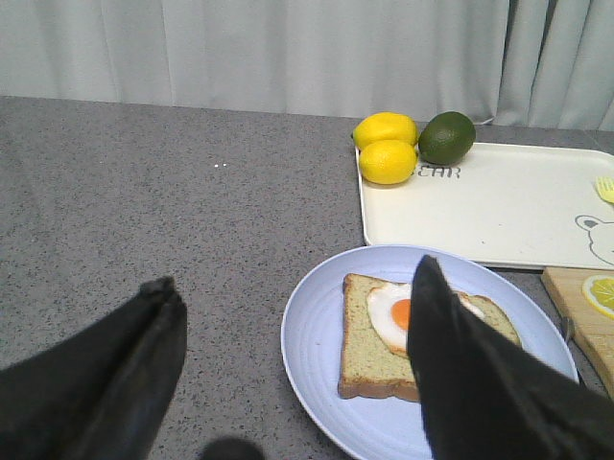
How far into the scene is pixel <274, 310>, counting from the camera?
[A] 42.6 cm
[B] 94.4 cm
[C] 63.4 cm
A
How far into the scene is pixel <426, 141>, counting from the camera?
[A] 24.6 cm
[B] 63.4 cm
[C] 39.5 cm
B
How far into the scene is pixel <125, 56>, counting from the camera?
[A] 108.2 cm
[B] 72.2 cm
B
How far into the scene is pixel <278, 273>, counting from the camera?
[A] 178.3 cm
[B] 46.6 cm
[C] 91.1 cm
B
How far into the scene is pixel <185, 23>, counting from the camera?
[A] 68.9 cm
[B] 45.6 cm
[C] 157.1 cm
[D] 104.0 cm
A
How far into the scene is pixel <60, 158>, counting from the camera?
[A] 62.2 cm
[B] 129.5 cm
A
